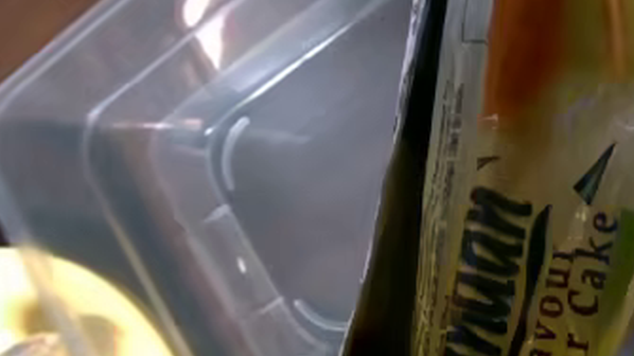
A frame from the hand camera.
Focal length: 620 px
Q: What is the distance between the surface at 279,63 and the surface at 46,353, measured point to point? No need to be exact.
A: roughly 7 inches
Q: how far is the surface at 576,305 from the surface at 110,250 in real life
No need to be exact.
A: roughly 10 inches
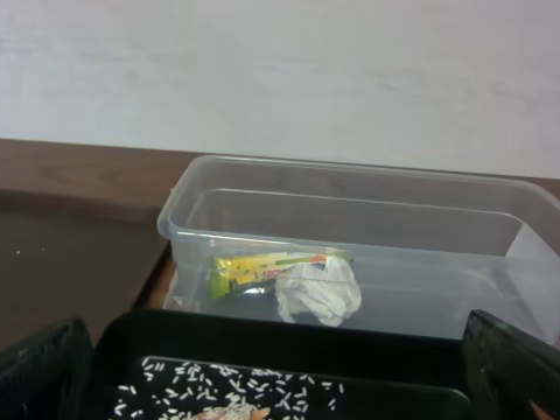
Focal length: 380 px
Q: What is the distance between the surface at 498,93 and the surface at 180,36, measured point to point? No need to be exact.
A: roughly 19 inches
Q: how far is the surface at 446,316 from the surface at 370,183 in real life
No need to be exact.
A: roughly 5 inches
